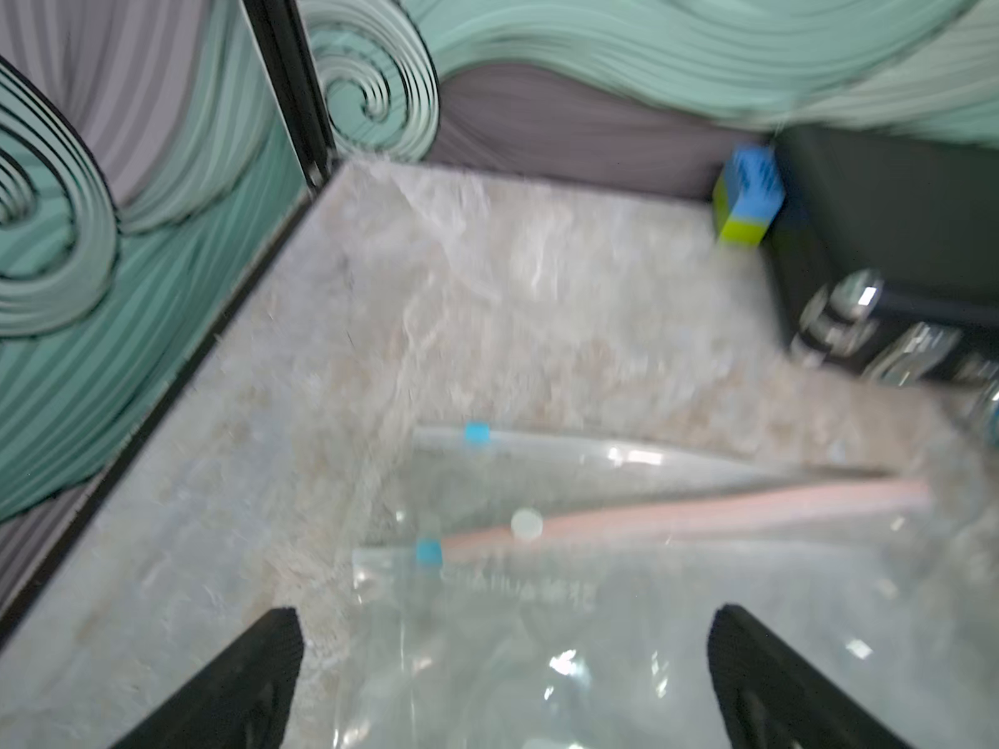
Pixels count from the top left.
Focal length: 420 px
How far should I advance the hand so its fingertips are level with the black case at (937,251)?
Around 20cm forward.
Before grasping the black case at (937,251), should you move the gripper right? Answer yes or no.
yes
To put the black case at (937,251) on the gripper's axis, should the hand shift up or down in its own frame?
Shift up.
